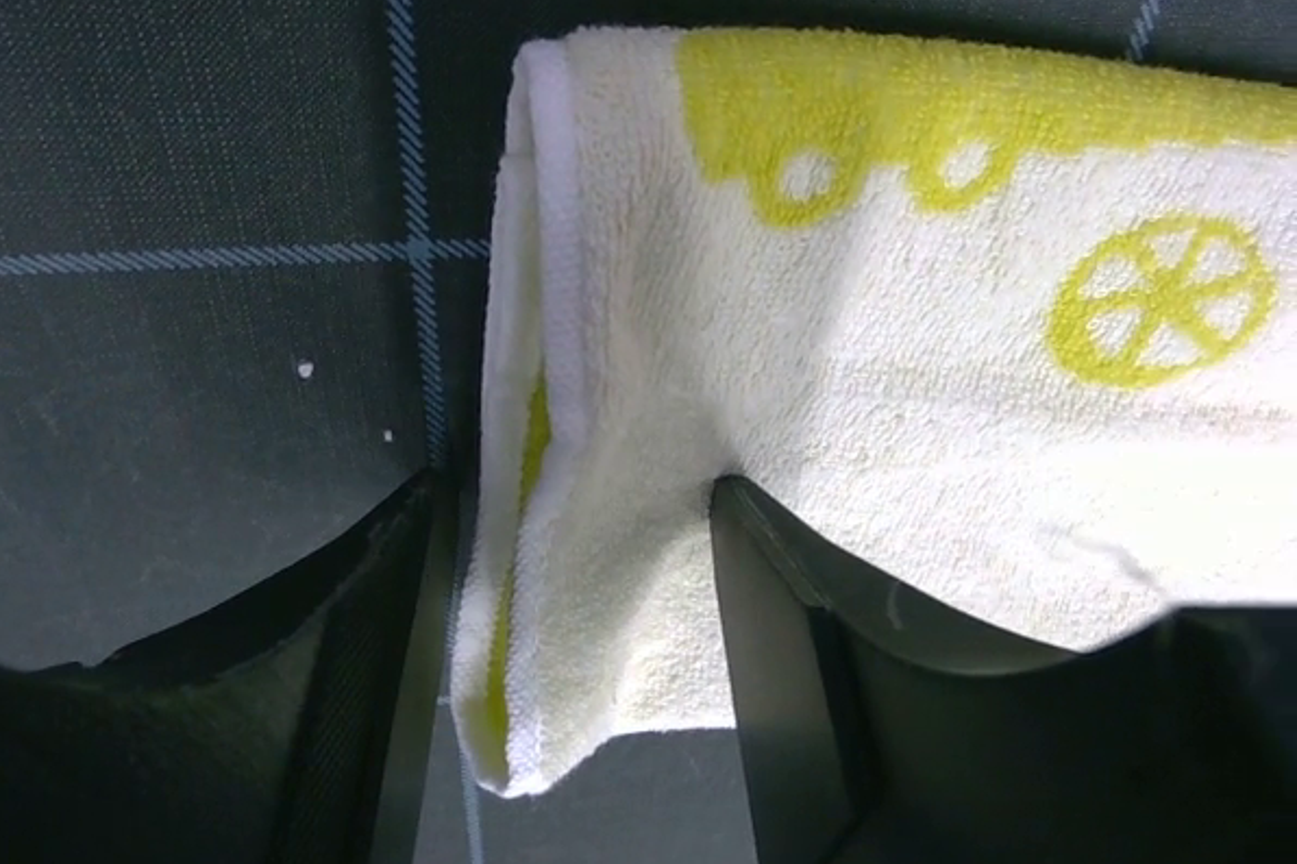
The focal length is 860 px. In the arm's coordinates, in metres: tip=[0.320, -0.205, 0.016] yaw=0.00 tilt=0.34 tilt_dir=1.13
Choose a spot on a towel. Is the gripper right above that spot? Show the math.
Towel: at (956, 294)
Spot straight below the gripper: (583, 492)
Gap right in the image ~ 0.053 m
Gap up in the image ~ 0.040 m
Image right, in the arm's axes = (cos(yaw), sin(yaw)) = (cos(0.00), sin(0.00)) = (1.000, 0.000)
Image up, in the arm's axes = (-sin(yaw), cos(yaw)) = (0.000, 1.000)
Move = gap right * image right + gap up * image up = 0.053 * (1.000, 0.000) + 0.040 * (0.000, 1.000) = (0.053, 0.040) m
Goal = tip + move = (0.320, -0.205) + (0.053, 0.040) = (0.373, -0.165) m
Distance to move = sqrt(0.053**2 + 0.040**2) = 0.066 m
Lined up (within 0.02 m)? 0.066 >= 0.02, so no
